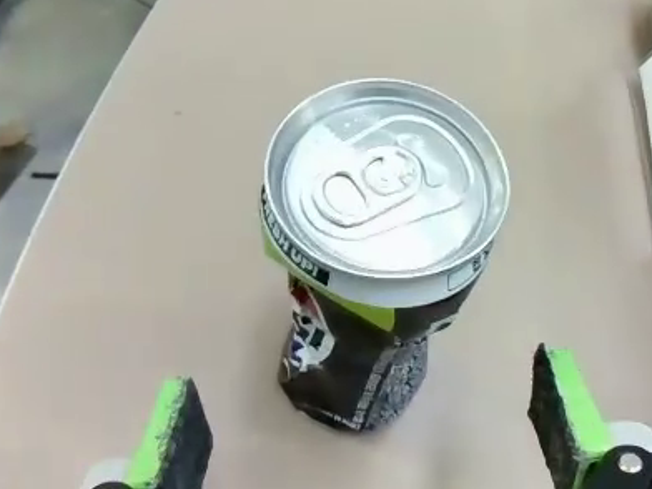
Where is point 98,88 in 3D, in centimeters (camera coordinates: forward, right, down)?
(145.7, -59.2, -39.8)

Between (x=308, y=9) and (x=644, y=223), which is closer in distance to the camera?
(x=644, y=223)

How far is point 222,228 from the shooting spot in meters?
0.266

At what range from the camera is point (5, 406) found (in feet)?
0.734

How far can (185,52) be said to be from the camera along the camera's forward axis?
1.047 ft

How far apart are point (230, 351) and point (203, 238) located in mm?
54

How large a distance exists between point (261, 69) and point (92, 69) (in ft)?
4.494

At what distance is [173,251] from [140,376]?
2.27 inches

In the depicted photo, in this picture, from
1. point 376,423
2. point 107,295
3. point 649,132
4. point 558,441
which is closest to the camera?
point 558,441

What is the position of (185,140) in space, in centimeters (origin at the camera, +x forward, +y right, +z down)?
(28.9, -6.9, -5.1)

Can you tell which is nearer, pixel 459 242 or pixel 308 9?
pixel 459 242

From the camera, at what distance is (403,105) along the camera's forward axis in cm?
13.6

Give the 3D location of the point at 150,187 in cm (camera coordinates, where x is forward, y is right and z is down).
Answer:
(27.6, -8.3, -2.7)

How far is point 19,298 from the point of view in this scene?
247 mm

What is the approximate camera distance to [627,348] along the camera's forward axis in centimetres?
23.9

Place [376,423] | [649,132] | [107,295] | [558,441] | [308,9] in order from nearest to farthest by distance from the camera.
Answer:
[558,441]
[376,423]
[107,295]
[649,132]
[308,9]

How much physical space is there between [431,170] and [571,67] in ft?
0.789

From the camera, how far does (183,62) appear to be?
31.6 cm

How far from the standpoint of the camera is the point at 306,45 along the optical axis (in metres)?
0.321

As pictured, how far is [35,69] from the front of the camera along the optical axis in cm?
149.1

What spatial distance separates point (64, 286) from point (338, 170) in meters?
0.175

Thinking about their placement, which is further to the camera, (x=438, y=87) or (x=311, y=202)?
(x=438, y=87)
